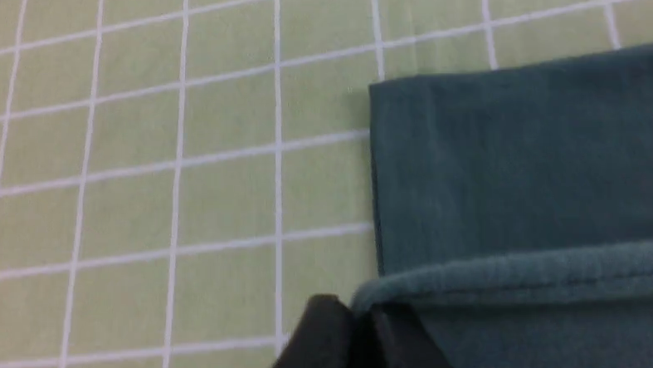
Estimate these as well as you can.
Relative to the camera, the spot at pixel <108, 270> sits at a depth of 33.0 centimeters.
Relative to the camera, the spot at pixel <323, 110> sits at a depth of 32.7 centimeters.
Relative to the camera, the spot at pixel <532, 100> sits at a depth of 29.3 centimeters.
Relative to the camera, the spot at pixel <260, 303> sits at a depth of 30.2 centimeters.
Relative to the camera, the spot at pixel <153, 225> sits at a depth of 33.1 centimeters.
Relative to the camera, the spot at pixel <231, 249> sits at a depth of 31.5 centimeters.
